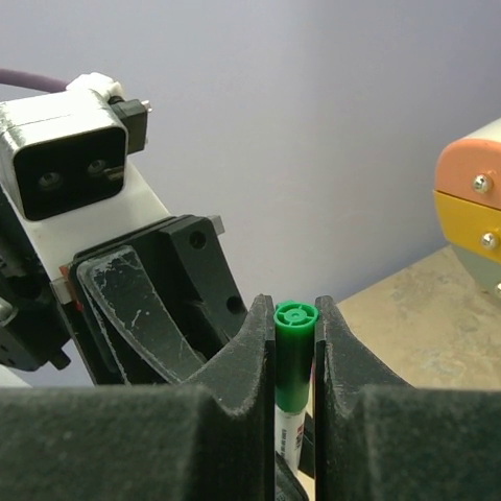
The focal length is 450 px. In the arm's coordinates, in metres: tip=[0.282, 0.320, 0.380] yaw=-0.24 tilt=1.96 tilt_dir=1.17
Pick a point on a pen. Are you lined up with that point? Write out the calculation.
Pen: at (296, 315)
Spot straight below the gripper: below the image
Gap right in the image ≈ 0.006 m
Gap up in the image ≈ -0.027 m (measured parallel to the ground, though from here the point appears above the landing spot)
Image right, in the arm's axes = (cos(yaw), sin(yaw)) = (cos(-0.24), sin(-0.24)) = (0.971, -0.238)
Image up, in the arm's axes = (-sin(yaw), cos(yaw)) = (0.238, 0.971)
Move = gap right * image right + gap up * image up = 0.006 * (0.971, -0.238) + (-0.027) * (0.238, 0.971) = (-0.001, -0.028) m
New position = tip + move = (0.282, 0.320) + (-0.001, -0.028) = (0.281, 0.292) m
Distance to move = sqrt((-0.001)^2 + (-0.028)^2) = 0.028 m
Lined up (within 0.02 m)? 0.028 >= 0.02, so no
